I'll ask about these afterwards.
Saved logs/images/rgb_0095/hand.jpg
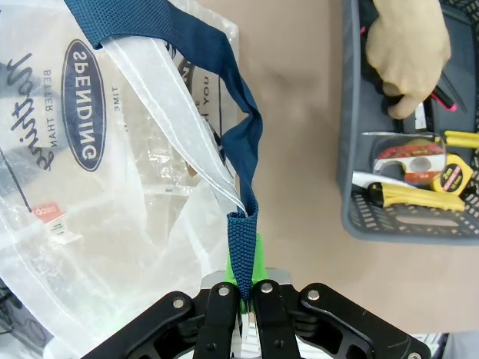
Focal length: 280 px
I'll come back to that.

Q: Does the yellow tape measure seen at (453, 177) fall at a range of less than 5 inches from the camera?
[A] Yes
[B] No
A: B
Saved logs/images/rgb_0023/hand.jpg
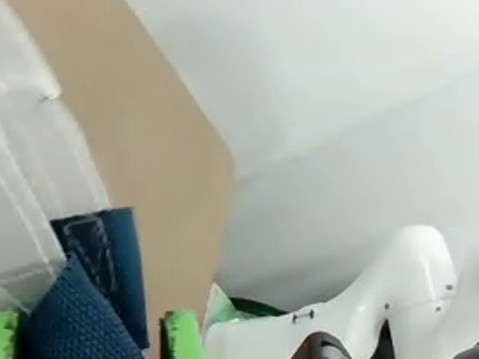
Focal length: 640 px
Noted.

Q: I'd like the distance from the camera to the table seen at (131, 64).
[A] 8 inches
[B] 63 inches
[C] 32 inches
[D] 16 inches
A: C
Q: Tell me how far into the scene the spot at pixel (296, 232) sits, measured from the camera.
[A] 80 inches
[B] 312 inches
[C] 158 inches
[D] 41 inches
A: A
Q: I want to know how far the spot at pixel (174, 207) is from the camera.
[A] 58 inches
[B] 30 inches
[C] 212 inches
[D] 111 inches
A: B
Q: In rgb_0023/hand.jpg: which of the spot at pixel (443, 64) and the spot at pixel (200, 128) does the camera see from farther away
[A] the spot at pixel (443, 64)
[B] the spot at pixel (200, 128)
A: A
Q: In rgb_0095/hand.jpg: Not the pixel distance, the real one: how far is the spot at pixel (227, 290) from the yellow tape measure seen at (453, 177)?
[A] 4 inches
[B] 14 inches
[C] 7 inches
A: B
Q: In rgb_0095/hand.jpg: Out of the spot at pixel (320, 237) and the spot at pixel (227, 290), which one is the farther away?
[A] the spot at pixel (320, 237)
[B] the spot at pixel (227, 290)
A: A
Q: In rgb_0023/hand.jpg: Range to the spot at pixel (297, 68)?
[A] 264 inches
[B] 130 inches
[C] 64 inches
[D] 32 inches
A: C
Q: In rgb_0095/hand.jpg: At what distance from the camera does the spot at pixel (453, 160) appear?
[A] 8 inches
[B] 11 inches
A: B
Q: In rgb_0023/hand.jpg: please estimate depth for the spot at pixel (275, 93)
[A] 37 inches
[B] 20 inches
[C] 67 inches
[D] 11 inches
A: C
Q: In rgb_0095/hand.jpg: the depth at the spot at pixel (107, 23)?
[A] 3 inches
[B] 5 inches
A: A
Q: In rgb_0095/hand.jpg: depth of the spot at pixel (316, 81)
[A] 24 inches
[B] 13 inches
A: B
